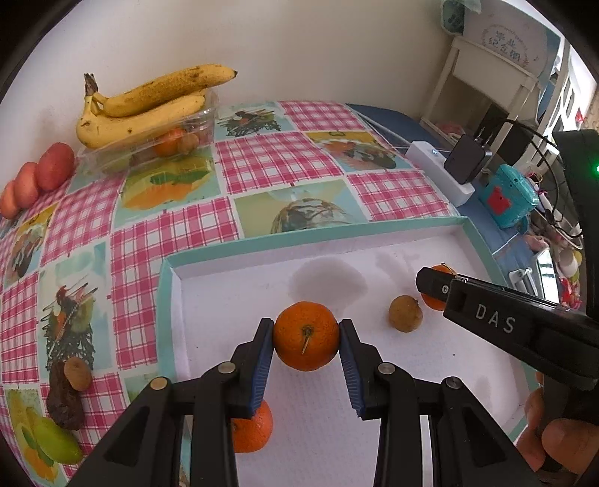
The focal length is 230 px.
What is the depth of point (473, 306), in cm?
7.4
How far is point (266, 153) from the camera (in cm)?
24.5
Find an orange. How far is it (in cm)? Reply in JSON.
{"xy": [306, 330], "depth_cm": 10.4}
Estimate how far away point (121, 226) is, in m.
0.167
